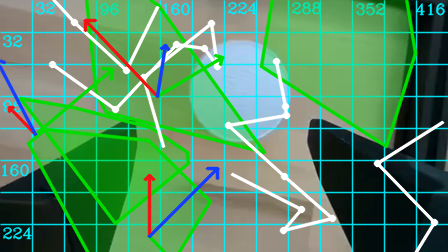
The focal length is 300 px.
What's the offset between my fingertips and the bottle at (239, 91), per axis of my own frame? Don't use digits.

Right one centimetre, up zero centimetres, forward three centimetres.

